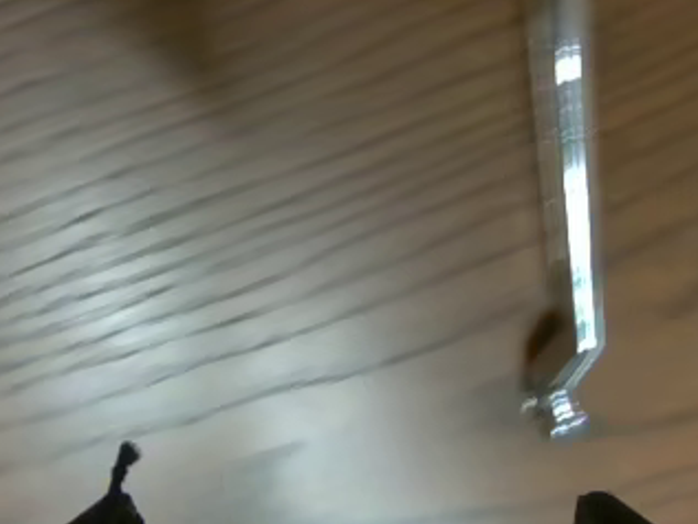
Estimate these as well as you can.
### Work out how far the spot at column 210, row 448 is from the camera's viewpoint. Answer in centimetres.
17.4 centimetres.

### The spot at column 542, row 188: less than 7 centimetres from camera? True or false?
False.

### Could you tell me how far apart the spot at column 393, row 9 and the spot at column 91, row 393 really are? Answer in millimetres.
105 millimetres.

